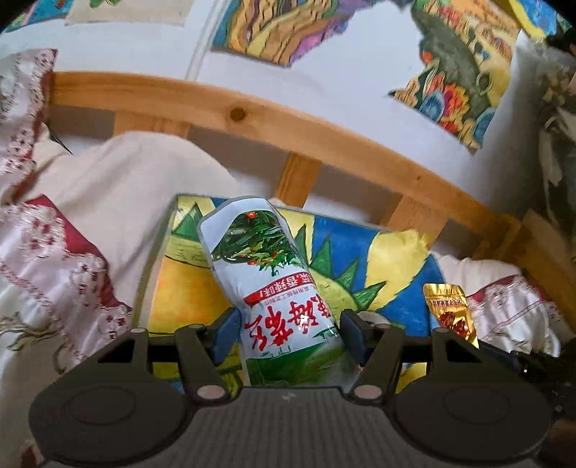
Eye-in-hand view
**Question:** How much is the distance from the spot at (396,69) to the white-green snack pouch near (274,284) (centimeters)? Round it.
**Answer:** 41

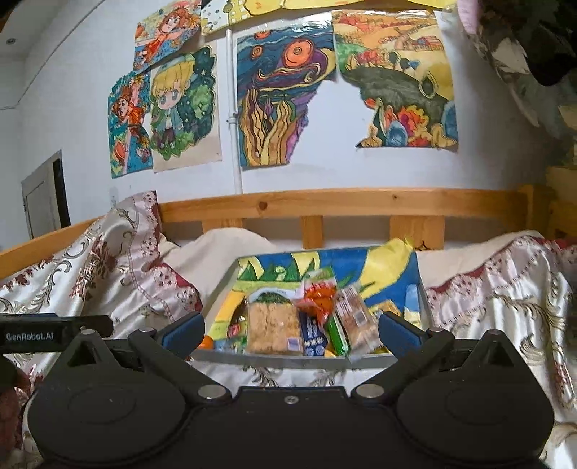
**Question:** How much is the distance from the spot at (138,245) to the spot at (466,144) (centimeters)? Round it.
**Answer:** 79

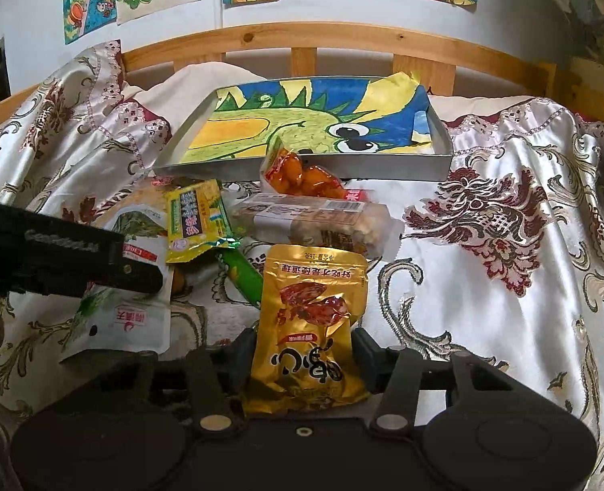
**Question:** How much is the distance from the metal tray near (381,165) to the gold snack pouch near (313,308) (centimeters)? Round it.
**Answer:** 21

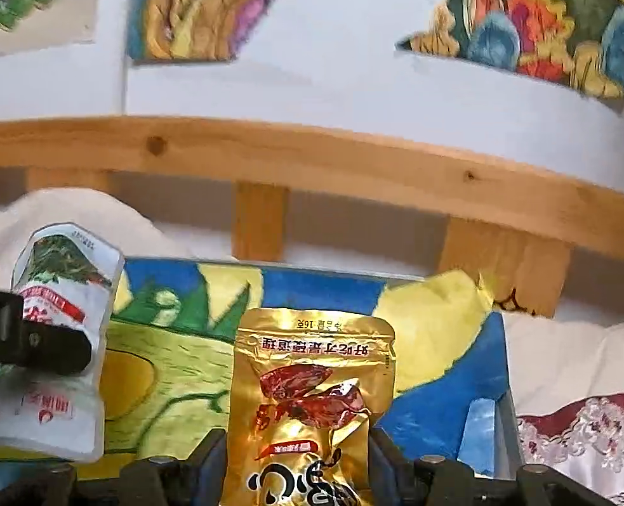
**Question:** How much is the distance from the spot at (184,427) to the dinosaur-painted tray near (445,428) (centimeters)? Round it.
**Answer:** 17

